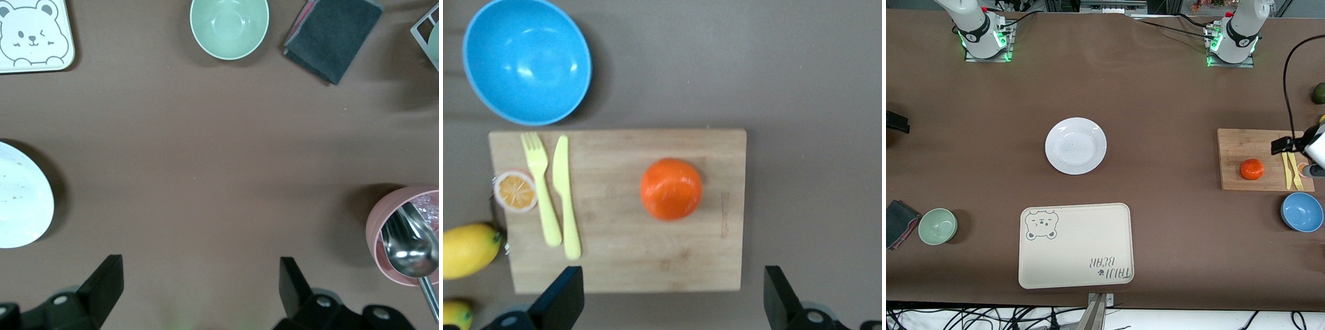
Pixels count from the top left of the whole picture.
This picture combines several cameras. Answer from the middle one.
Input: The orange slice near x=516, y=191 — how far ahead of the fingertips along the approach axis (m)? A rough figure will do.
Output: 0.24 m.
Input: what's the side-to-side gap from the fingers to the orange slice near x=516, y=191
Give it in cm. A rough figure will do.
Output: Left by 22 cm.
